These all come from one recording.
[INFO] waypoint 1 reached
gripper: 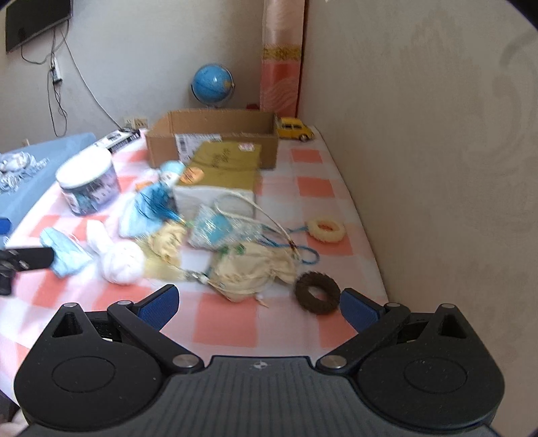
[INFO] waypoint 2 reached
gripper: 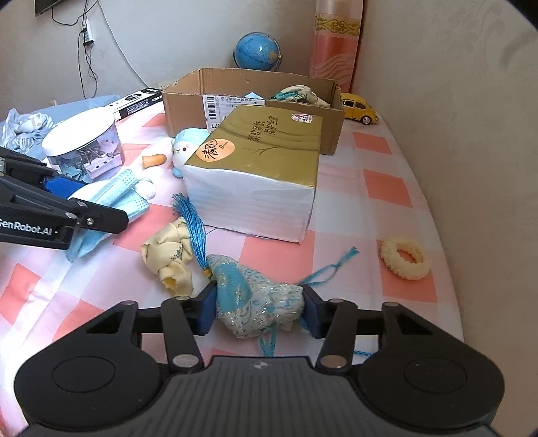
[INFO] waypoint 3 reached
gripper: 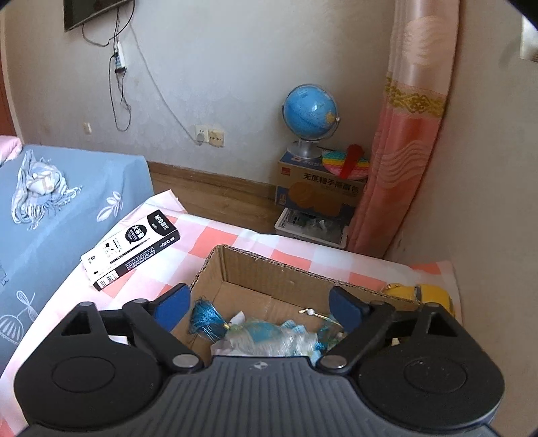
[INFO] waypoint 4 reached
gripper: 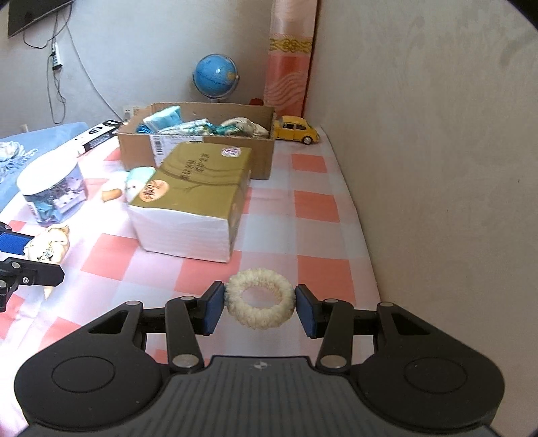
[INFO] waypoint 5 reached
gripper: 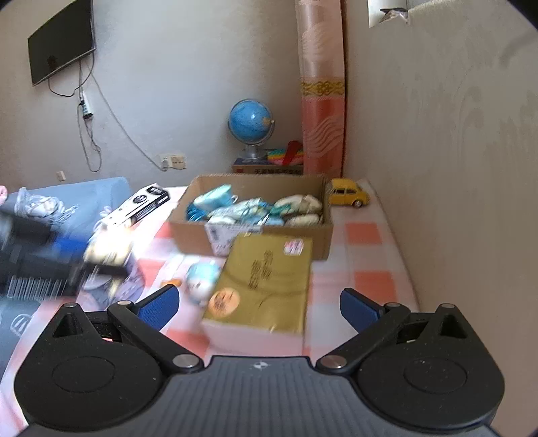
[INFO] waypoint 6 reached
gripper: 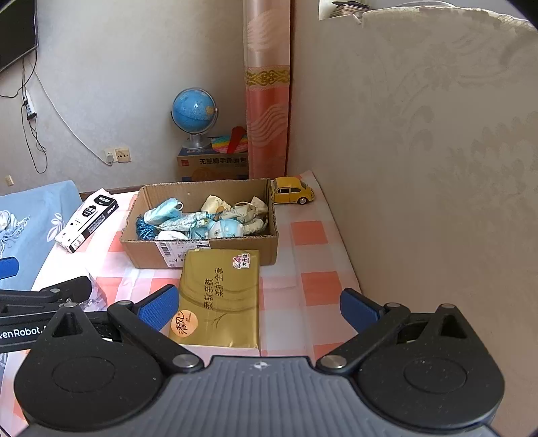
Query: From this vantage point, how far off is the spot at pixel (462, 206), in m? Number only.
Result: 0.147
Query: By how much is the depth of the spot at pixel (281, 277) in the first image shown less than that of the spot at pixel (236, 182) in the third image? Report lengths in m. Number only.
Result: 1.092
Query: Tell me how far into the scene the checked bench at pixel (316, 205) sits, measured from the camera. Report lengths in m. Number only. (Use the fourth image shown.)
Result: 0.313
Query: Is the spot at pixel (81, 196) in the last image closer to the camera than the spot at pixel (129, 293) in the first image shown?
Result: no
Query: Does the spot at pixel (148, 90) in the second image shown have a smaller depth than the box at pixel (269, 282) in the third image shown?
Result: no
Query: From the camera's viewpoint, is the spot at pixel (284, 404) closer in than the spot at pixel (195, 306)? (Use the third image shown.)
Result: yes
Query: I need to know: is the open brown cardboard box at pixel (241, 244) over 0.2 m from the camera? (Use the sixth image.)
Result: yes
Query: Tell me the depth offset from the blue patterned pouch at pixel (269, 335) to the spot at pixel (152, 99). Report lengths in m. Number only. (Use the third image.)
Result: 0.941
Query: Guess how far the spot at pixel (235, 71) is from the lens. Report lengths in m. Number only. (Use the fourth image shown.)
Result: 0.962
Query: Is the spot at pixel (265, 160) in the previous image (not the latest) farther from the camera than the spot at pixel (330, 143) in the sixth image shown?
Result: yes
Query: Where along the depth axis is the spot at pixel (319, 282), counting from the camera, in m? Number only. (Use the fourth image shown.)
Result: 0.228
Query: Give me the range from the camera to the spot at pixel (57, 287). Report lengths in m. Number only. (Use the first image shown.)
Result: 0.219
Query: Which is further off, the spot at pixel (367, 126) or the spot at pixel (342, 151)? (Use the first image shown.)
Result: spot at pixel (342, 151)
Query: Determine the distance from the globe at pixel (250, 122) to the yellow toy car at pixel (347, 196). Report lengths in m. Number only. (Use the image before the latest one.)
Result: 0.737
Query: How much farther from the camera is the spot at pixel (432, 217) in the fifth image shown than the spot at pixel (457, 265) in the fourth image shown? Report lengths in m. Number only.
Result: 0.125
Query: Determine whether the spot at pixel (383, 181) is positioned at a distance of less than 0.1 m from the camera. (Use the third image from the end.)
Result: no
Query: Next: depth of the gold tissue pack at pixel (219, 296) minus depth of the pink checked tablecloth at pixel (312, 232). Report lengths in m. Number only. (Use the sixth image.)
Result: -0.159
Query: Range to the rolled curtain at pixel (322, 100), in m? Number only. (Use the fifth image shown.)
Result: 0.734
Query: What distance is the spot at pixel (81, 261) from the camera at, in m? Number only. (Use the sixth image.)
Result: 0.376
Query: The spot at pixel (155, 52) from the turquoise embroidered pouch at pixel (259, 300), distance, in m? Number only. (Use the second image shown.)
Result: 1.478
